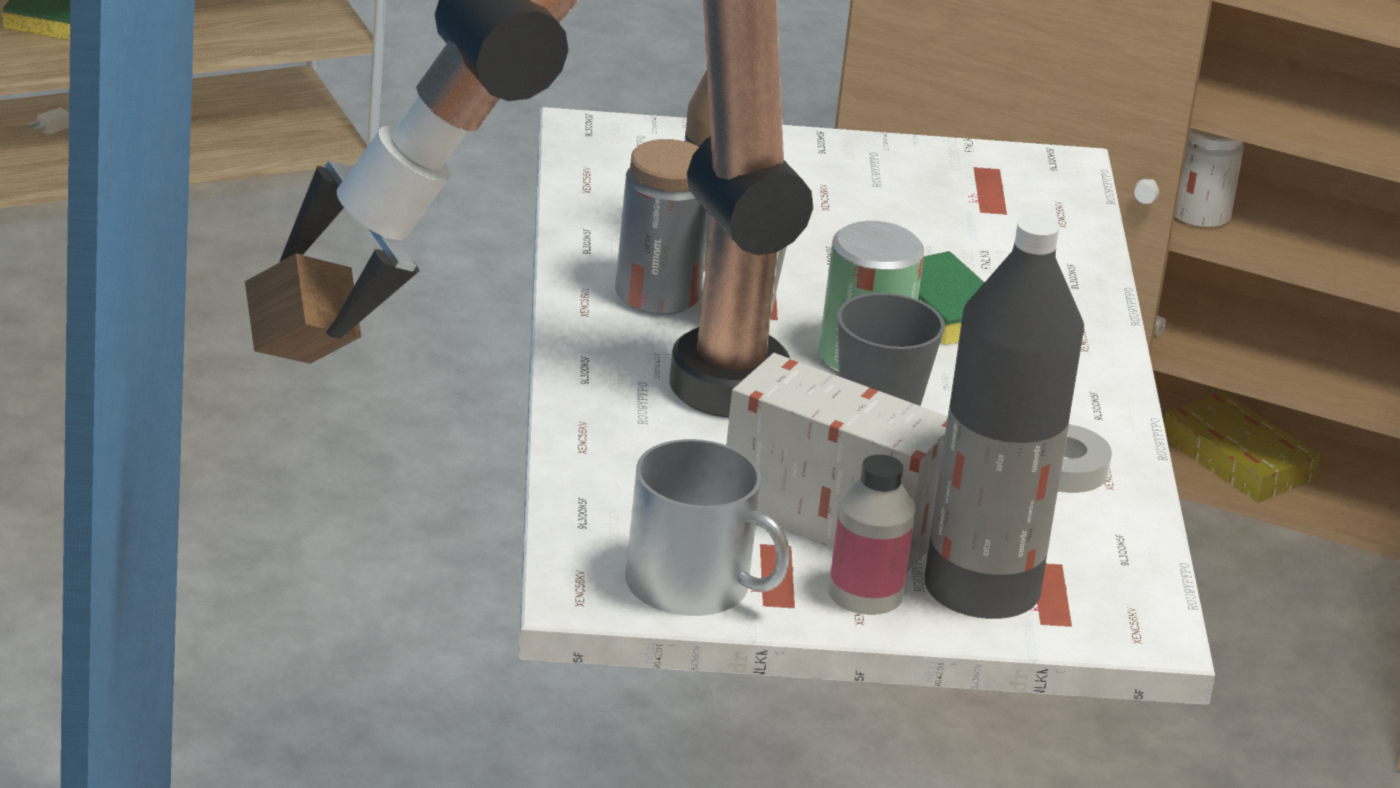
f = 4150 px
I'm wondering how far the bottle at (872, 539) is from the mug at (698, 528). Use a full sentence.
The straight-line distance between the mug at (698, 528) and the bottle at (872, 539) is 0.13m.
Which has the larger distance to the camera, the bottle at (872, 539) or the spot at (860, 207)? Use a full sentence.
Of the bottle at (872, 539) and the spot at (860, 207), the one with the larger depth is the spot at (860, 207).
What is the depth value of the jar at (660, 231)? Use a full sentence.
From the viewpoint of this photo, the jar at (660, 231) is 3.35m away.
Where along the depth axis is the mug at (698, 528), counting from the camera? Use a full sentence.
The picture puts the mug at (698, 528) at a depth of 3.00m.
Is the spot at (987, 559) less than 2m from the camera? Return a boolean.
false
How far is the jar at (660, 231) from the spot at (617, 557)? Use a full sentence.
The Euclidean distance from the jar at (660, 231) to the spot at (617, 557) measures 0.36m.
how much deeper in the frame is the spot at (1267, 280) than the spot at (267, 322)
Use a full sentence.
How much farther the spot at (1267, 280) is than the spot at (267, 322) from the camera: 1.82m.
